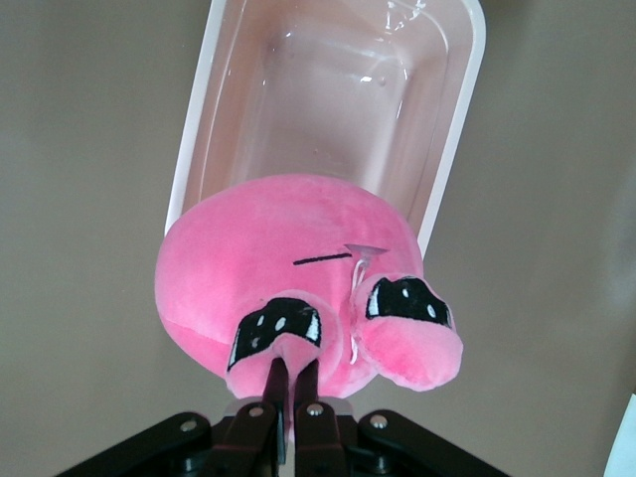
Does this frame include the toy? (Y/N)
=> Y
